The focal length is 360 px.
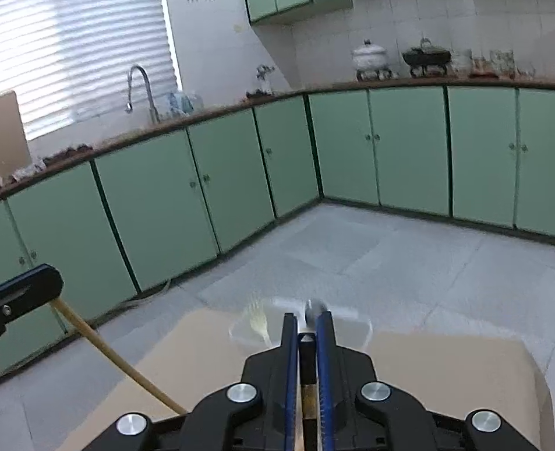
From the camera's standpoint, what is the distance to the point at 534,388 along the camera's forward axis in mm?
328

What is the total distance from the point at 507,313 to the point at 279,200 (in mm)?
1466

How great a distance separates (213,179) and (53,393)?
4.266 ft

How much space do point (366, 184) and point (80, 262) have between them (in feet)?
5.46

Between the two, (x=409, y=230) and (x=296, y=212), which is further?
(x=296, y=212)

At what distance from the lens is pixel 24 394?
1.15 meters

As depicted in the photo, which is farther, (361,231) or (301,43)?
(301,43)

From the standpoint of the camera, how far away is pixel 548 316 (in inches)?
39.61

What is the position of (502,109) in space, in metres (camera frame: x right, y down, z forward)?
(1.014, -0.537, 1.336)

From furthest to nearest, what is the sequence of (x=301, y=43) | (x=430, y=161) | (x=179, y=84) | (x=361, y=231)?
1. (x=301, y=43)
2. (x=179, y=84)
3. (x=361, y=231)
4. (x=430, y=161)

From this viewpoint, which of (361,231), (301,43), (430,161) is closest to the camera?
(430,161)

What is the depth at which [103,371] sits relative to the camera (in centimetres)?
126.2

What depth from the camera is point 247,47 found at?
245.8 centimetres

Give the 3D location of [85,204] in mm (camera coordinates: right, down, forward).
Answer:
(-858, -94, 1434)

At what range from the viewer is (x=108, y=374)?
1.24 m

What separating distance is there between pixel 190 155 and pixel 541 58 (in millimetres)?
2012

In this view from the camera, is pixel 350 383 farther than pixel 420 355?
No

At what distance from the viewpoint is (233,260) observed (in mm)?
1960

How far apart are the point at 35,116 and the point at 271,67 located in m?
1.72

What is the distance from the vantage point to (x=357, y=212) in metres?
2.24

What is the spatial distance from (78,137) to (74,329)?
1069mm

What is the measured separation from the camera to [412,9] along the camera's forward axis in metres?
1.91

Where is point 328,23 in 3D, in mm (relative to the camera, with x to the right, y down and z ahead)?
(365, -1569, 2434)
